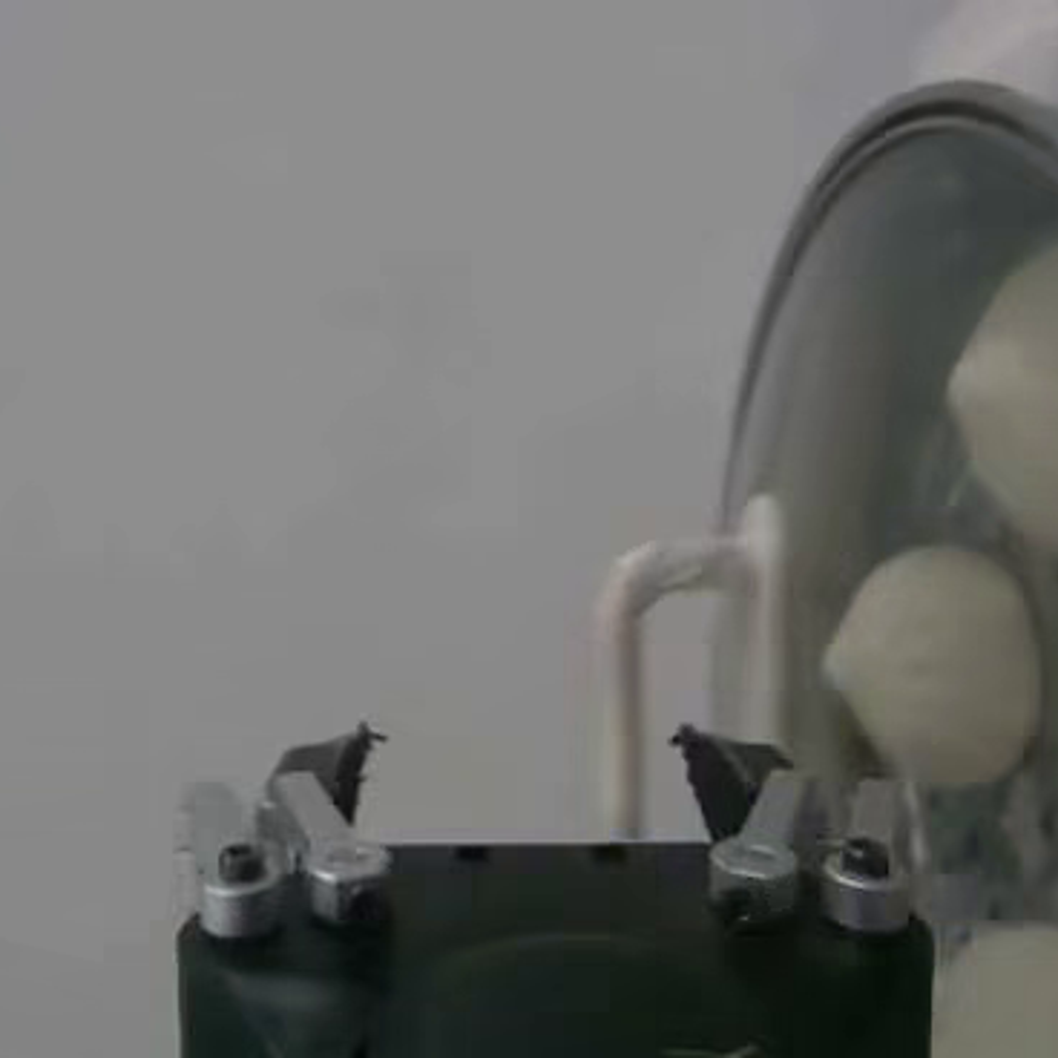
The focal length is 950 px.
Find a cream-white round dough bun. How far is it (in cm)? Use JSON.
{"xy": [935, 656], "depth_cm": 26.4}
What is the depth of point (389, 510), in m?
0.511
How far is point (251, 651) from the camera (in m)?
0.514
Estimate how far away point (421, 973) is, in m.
0.140
